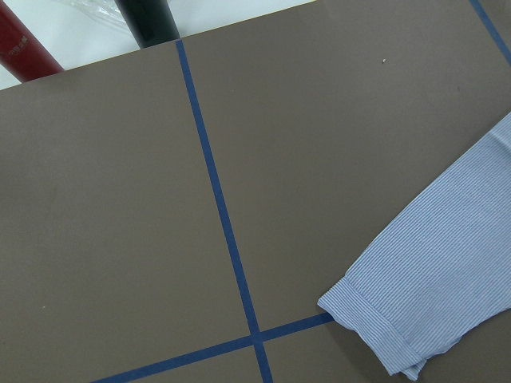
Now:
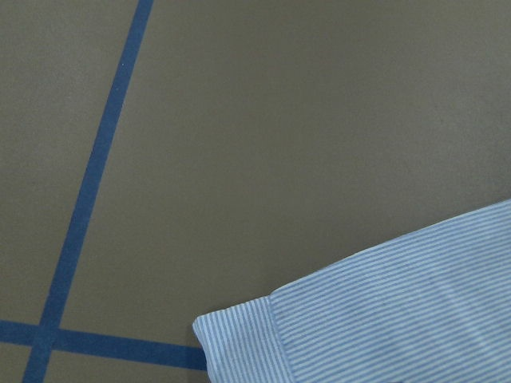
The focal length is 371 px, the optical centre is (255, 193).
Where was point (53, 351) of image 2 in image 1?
[263, 342]
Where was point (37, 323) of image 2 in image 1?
[249, 334]
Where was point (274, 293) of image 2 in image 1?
[346, 273]
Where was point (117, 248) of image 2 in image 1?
[265, 285]
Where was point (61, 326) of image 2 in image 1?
[260, 330]
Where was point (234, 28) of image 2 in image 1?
[260, 147]
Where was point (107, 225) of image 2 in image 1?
[255, 277]
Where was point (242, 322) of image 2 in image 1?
[339, 293]
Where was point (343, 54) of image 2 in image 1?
[322, 137]
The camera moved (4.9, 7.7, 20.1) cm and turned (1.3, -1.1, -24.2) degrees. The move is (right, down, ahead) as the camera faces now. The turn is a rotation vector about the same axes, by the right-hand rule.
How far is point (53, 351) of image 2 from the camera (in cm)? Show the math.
Match in image 1: (263, 342)
Lens distortion: small
Corrected for the turn = (263, 342) rotated by (-1.3, 1.1, 24.2) degrees = (206, 343)
Shift in x = 206 − 53 = 153 px
Pixels from centre = 206 − 255 = -49 px
Depth = (focal length × move right − pixels from centre × move ahead) ÷ shift = (371 × 4.9 − (-49) × 20.1) ÷ 153 = (1817.9 − (-984.9)) ÷ 153 = 2802.8 ÷ 153 = 18.3 cm
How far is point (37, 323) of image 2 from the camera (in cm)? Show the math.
Match in image 1: (249, 334)
Lens distortion: small
Corrected for the turn = (249, 334) rotated by (-1.3, 1.1, 24.2) degrees = (196, 330)
Shift in x = 196 − 37 = 159 px
Pixels from centre = 196 − 255 = -59 px
Depth = (focal length × move right − pixels from centre × move ahead) ÷ shift = (371 × 4.9 − (-59) × 20.1) ÷ 159 = (1817.9 − (-1185.9)) ÷ 159 = 3003.8 ÷ 159 = 18.9 cm
